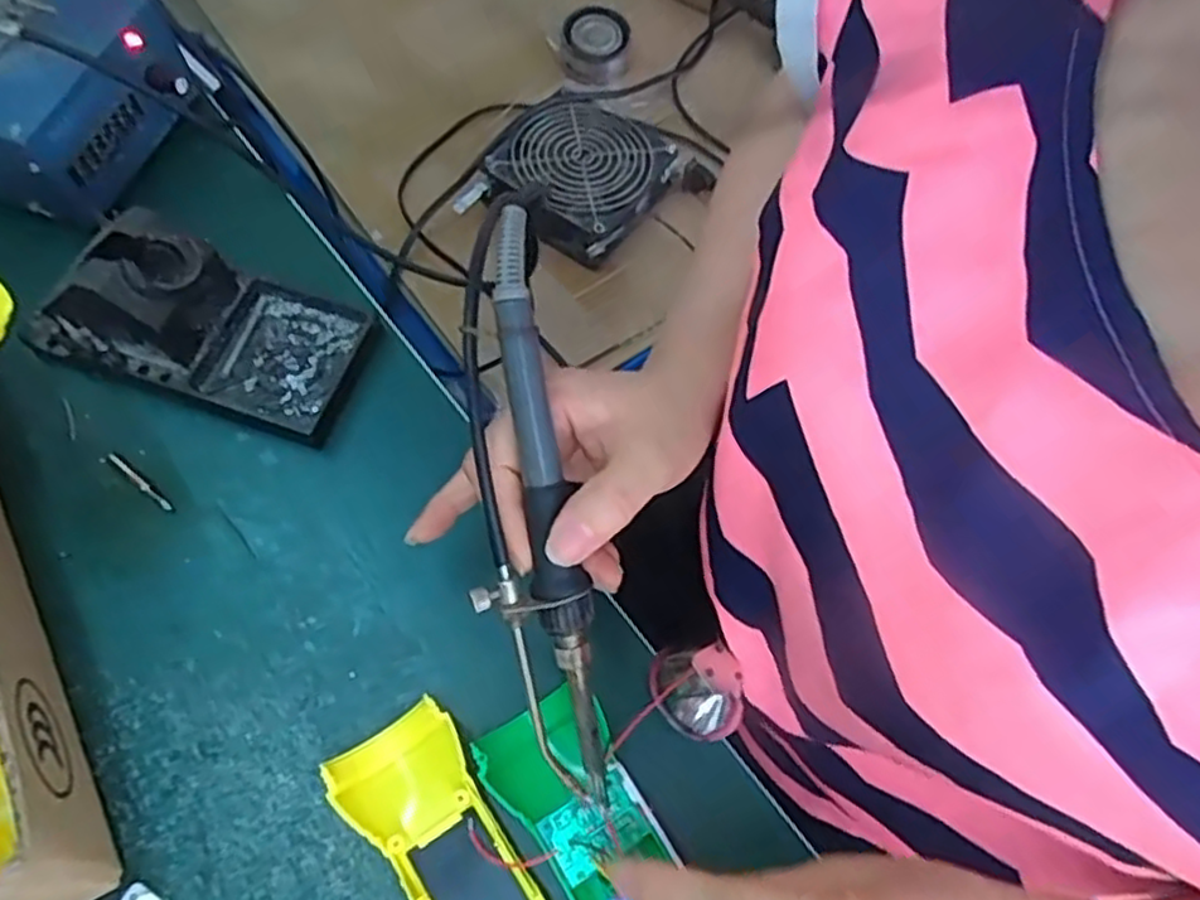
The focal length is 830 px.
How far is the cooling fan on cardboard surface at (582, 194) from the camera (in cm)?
67.9
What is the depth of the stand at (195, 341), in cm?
39.3
